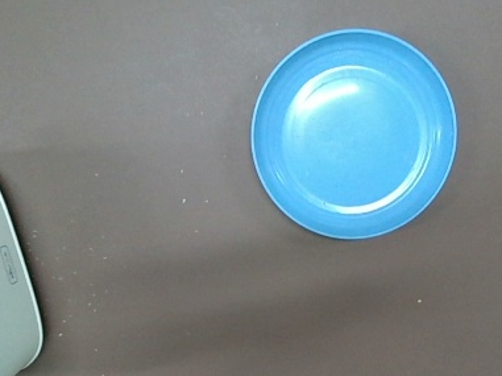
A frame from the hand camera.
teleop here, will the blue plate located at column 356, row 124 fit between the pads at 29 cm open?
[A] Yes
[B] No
[A] Yes
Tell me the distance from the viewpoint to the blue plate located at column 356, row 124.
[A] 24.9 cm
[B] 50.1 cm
[B] 50.1 cm
